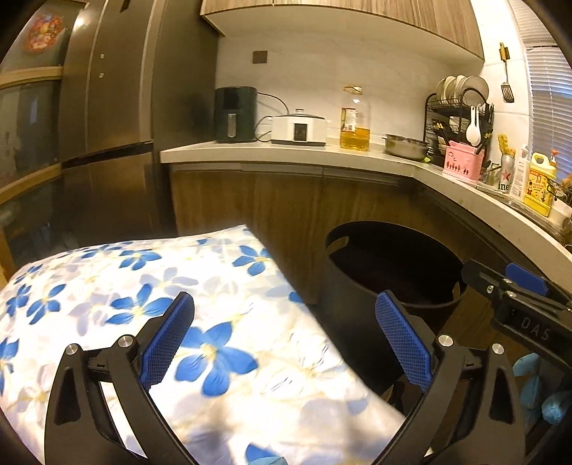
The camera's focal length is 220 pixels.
### What is the distance between the camera and point (285, 394)? Give it in metres.
0.171

### Estimate the camera's range to point (107, 155). Give it in metres.
0.644

### Estimate how far from the lens point (182, 165) is. Give it in metres.
0.787

### Find the distance between point (184, 233) and the camera. Give it in metres.
0.926

